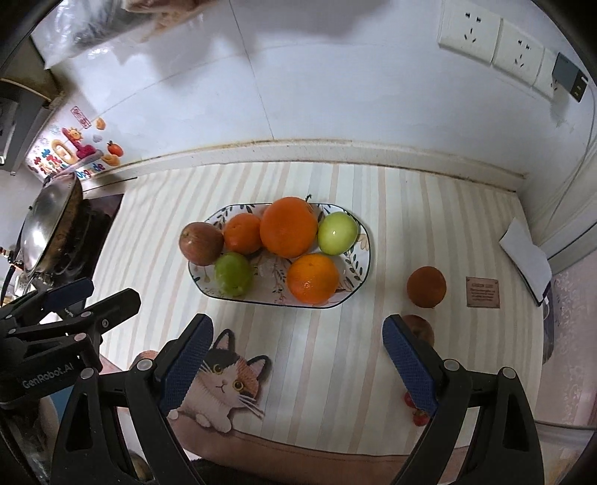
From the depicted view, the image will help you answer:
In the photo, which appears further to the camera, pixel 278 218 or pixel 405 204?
pixel 405 204

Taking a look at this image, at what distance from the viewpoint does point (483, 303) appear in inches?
10.47

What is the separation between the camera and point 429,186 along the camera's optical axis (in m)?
0.36

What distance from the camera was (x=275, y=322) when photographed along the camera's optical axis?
312 mm

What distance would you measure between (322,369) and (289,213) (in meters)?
0.21

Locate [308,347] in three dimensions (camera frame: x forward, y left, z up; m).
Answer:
(0.290, -0.015, -0.125)

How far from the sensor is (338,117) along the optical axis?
1.080ft

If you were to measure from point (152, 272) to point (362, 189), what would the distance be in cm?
41.5

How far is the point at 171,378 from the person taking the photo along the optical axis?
0.218 feet

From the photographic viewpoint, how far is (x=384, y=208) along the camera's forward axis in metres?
0.36

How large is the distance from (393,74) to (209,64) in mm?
272

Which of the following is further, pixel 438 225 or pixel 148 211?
pixel 148 211

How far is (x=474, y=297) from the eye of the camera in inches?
10.74

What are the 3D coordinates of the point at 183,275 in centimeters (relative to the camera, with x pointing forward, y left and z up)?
(36.4, 19.6, -3.8)

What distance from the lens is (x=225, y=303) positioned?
1.092 feet

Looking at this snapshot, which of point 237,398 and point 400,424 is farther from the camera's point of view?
point 237,398

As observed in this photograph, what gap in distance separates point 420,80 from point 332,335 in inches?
15.17
